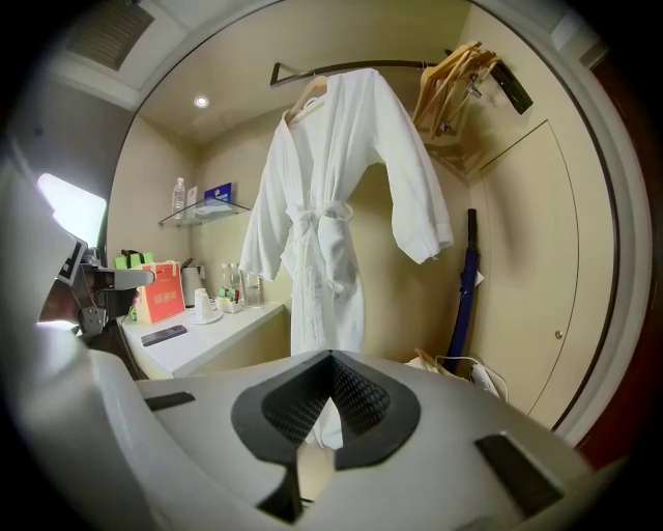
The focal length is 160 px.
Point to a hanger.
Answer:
(307,96)

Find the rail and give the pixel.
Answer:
[399,64]

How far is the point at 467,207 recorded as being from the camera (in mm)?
550

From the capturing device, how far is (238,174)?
76.1cm

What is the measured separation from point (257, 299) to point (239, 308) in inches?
4.76

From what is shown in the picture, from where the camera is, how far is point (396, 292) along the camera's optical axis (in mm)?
651

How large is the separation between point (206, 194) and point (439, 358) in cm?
153.5

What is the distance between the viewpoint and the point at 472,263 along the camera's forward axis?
20.69 inches

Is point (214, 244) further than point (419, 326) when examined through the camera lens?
Yes

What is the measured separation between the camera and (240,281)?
790mm

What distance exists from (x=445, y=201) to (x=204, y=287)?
1.46m

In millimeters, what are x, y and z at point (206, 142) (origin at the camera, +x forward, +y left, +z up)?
(797, 944, 948)

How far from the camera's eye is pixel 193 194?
737mm

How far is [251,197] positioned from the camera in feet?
2.47

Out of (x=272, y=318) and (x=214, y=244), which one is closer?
(x=272, y=318)

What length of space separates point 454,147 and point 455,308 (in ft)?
2.50

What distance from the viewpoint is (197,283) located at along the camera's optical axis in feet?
2.42

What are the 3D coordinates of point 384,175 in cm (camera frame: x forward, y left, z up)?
(61.3, -23.0, 40.9)
